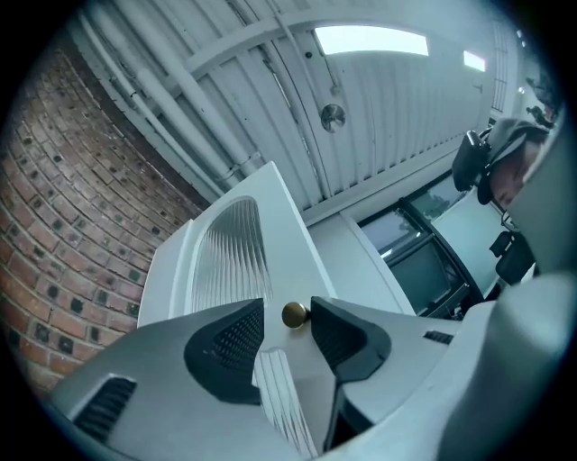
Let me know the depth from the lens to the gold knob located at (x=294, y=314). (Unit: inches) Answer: Around 4.1 inches.
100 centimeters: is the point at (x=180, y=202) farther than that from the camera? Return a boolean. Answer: False
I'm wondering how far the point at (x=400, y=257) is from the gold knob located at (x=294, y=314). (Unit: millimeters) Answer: Close to 1871 millimeters.
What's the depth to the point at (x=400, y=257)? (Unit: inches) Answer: It's roughly 53.9 inches from the lens.
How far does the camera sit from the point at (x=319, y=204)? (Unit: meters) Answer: Roughly 1.811 meters.
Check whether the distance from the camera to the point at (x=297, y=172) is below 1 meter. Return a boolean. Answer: False
